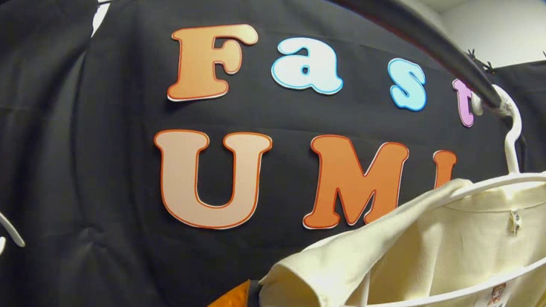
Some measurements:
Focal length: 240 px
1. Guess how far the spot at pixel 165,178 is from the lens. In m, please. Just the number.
0.581
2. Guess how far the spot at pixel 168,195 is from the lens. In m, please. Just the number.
0.581
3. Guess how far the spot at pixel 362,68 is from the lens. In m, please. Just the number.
0.695
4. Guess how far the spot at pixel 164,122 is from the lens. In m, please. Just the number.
0.595
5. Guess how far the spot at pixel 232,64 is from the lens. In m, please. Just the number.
0.638
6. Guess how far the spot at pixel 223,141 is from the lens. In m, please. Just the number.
0.593
